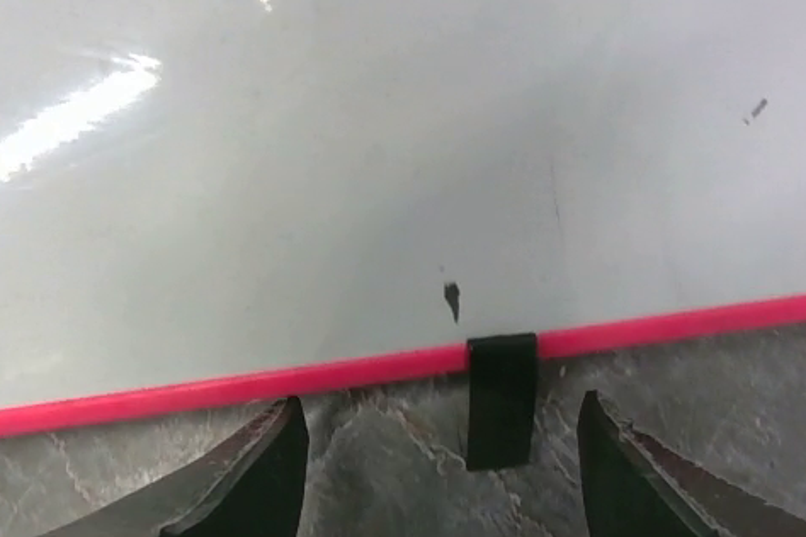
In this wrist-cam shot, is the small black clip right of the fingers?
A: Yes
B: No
A
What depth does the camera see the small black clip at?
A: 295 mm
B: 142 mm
B
